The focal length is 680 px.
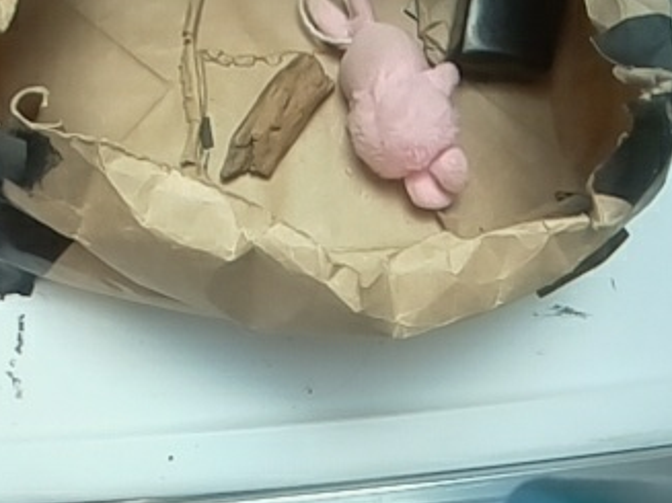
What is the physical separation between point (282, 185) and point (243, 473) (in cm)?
13.0

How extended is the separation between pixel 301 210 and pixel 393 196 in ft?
0.14

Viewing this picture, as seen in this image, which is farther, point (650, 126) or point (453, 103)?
point (453, 103)

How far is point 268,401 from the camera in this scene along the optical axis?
298 mm

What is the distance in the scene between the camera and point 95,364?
0.29 meters

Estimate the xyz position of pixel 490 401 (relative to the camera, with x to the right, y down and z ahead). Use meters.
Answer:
(0.069, 0.067, 0.313)

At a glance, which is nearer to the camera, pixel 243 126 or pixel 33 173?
pixel 33 173

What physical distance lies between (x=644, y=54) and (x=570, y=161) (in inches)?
4.45

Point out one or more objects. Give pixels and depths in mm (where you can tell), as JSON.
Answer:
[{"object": "pink plush", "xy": [399, 111], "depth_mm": 289}, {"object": "wood chip", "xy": [278, 122], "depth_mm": 310}, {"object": "crumpled brown paper basin", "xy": [208, 263]}, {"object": "white board", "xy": [270, 397], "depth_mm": 299}, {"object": "black square pouch", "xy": [508, 13], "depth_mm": 310}]

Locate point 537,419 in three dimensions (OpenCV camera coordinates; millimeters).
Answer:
(90, 75, 314)

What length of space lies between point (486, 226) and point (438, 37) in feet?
0.30

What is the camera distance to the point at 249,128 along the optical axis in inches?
12.23

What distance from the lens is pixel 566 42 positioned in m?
0.32

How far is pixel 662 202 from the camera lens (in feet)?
1.11

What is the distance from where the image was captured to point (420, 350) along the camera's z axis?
31.2cm

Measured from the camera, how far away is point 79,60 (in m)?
0.31

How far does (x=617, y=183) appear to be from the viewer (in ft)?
0.68
